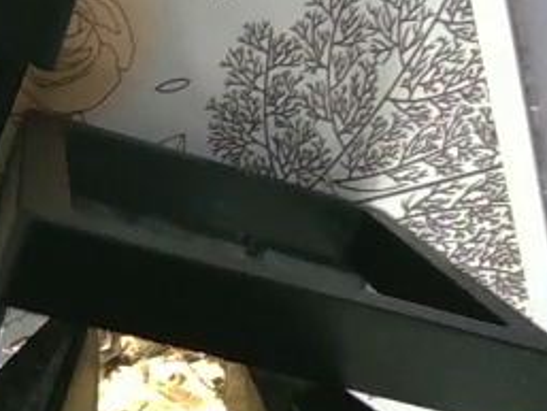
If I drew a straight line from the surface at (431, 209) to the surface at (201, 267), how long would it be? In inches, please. ~3.4 inches
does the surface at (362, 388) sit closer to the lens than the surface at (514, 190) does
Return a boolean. True
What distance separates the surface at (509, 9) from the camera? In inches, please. Somewhere near 6.9 inches.
